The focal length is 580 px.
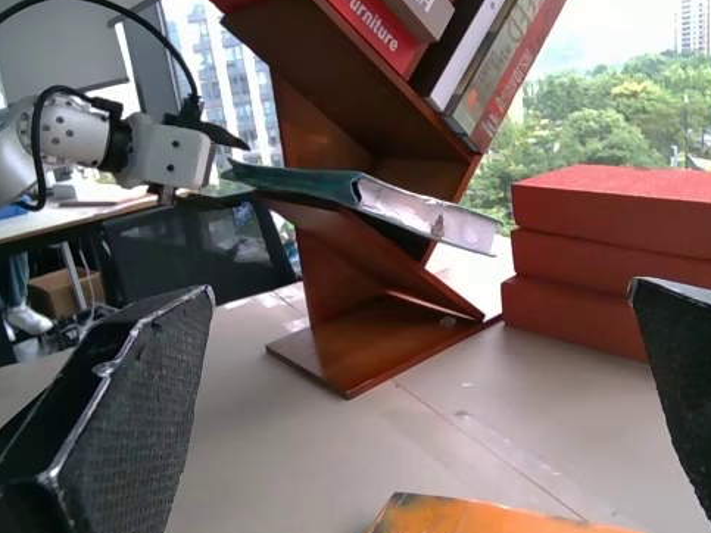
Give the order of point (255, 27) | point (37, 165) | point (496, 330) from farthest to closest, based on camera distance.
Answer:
point (496, 330) → point (255, 27) → point (37, 165)

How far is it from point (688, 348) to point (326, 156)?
1.867 ft

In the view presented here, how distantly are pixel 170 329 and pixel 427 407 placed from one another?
42.3 cm

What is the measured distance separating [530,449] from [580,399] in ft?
0.269

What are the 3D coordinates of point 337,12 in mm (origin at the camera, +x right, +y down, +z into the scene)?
(-14, -196, 438)

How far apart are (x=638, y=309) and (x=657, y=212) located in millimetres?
428

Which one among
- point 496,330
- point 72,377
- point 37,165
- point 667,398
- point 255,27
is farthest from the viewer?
point 496,330

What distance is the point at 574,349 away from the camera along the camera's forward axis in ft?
1.785

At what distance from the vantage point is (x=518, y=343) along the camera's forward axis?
569mm

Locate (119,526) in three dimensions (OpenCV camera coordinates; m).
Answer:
(-0.027, 0.030, 0.068)

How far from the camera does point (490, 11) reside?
51.2 cm

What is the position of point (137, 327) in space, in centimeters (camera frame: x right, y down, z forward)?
(-2.8, 0.8, 7.5)

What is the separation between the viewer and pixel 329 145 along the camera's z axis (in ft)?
2.069

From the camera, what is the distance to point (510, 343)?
22.48 inches

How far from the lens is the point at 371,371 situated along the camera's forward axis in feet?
1.759

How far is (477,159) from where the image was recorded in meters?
0.548

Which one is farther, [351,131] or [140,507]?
[351,131]

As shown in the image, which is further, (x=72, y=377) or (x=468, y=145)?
(x=468, y=145)

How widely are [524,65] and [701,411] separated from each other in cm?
53.1

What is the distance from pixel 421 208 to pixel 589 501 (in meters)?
0.234

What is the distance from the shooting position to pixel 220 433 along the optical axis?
19.02 inches

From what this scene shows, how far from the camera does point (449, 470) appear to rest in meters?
0.401

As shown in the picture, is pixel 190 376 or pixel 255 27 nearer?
pixel 190 376
